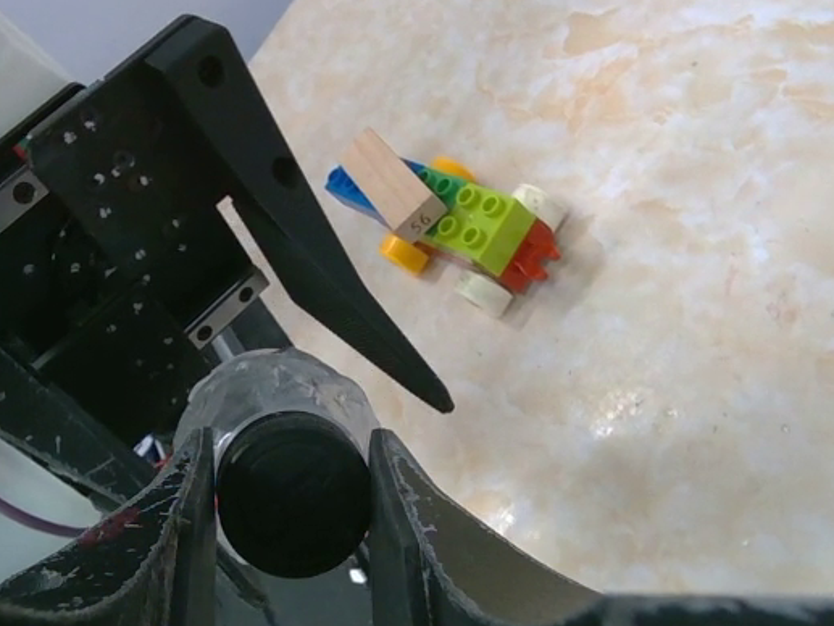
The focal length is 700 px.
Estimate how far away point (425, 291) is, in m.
0.388
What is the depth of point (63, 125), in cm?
17.5
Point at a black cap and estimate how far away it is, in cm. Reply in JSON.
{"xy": [294, 500], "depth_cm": 10.3}
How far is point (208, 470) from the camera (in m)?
0.132
